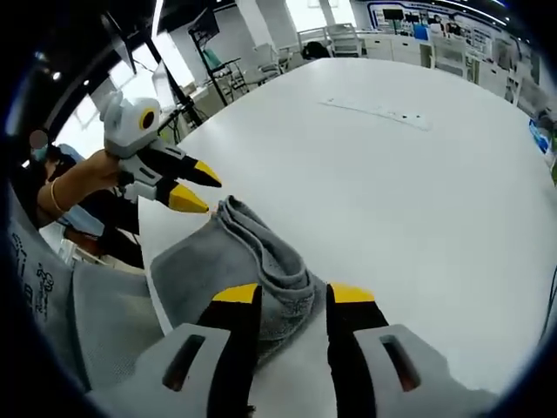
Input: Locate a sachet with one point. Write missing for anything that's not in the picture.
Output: missing
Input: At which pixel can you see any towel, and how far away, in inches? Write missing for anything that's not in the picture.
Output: (230, 252), 7.7 inches
